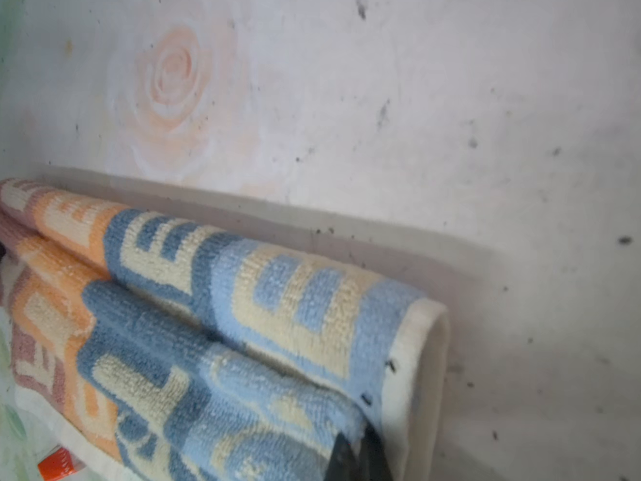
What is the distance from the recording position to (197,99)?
0.14m

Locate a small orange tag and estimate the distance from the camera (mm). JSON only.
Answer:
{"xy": [60, 463], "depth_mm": 220}

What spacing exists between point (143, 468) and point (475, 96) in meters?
0.18

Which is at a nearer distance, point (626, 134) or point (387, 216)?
point (626, 134)

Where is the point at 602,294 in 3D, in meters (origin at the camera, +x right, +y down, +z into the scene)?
(0.066, 0.012, 0.068)

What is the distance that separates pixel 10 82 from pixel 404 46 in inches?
10.53

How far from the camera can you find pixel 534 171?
0.249ft

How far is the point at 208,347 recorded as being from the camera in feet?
0.38

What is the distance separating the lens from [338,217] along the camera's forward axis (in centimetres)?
10.8

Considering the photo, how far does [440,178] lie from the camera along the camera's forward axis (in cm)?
8.9

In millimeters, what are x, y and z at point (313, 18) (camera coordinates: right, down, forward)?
(-1, -67, 112)

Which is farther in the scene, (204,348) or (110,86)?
(110,86)

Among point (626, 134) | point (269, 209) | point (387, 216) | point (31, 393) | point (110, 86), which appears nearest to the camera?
point (626, 134)

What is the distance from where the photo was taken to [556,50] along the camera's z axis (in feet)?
0.24

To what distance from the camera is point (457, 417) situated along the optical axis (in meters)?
0.09

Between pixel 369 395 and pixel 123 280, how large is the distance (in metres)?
0.11

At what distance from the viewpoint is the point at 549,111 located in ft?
0.24

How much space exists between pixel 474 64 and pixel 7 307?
257mm
